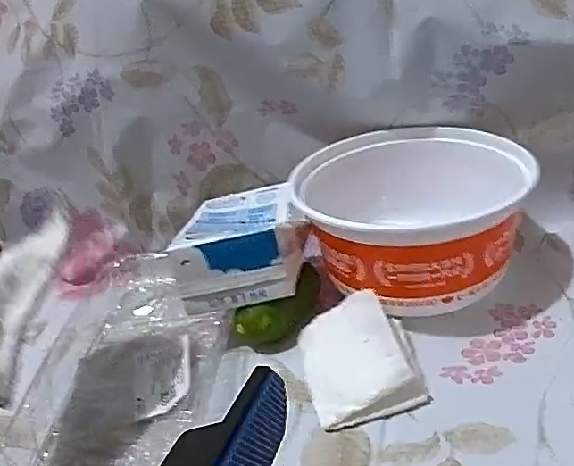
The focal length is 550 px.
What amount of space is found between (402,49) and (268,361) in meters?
0.211

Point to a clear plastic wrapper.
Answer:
(116, 371)

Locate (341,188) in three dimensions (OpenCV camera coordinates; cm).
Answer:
(3.5, -2.9, 35.9)

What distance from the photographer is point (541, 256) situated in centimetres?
33.4

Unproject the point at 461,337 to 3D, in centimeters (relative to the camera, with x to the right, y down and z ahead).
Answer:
(9.5, 5.8, 28.9)

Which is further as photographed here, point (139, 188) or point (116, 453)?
point (139, 188)

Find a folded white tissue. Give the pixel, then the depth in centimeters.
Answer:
(365,362), 25.8 centimeters

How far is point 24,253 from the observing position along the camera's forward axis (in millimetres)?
264

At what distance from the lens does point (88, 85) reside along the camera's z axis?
15.93 inches

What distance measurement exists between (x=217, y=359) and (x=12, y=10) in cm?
35.5

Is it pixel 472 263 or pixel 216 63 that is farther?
pixel 216 63

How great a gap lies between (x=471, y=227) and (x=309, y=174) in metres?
0.121

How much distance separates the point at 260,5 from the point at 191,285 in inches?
7.39

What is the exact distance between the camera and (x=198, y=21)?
36.3cm

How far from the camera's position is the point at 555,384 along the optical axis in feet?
0.781

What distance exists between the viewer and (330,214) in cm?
34.3

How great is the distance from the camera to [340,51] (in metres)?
0.351

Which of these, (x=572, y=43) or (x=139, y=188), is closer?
(x=572, y=43)

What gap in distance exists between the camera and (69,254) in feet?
1.649
